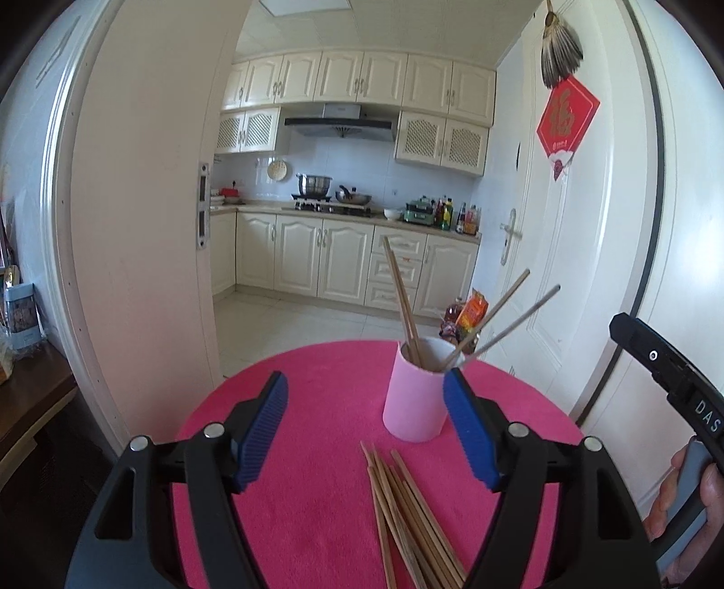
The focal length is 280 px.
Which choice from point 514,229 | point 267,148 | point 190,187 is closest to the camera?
point 190,187

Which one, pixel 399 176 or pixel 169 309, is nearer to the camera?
pixel 169 309

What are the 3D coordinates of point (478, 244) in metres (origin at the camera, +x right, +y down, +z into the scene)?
(0.848, -0.442, 1.955)

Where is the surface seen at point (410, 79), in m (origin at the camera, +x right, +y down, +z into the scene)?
(0.361, -1.785, 1.684)

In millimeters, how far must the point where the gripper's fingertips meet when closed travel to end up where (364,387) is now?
280

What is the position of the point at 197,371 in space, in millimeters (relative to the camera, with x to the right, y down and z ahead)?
(-302, 123, 426)

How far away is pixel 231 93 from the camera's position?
1.875 metres

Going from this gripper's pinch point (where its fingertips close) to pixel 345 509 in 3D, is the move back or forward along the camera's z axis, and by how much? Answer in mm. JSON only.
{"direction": "forward", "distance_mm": 81}

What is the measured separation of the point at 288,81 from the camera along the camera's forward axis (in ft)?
5.888

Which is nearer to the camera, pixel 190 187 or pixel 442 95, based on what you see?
pixel 190 187

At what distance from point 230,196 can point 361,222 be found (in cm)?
151.4

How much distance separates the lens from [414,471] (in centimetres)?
26.4

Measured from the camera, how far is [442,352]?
1.075ft

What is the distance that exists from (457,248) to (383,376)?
5.846 feet

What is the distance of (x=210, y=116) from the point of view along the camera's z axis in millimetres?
306

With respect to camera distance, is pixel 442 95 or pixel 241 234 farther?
pixel 241 234

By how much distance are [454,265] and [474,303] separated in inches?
16.78

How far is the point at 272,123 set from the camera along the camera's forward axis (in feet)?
6.727

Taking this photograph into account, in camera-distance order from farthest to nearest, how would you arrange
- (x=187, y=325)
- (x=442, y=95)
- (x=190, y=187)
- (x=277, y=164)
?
(x=277, y=164) → (x=442, y=95) → (x=187, y=325) → (x=190, y=187)

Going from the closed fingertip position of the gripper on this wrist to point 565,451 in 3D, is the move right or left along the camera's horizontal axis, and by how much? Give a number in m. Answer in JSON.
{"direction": "right", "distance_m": 0.064}

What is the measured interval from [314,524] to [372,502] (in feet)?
0.203

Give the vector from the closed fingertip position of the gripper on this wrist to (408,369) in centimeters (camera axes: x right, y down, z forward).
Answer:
(4.4, 3.2, 14.6)

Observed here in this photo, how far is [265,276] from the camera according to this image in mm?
2324

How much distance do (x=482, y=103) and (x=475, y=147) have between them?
393 millimetres

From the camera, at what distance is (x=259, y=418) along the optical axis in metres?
0.081

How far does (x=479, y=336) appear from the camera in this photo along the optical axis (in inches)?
50.54

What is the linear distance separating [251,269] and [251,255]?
0.130 m
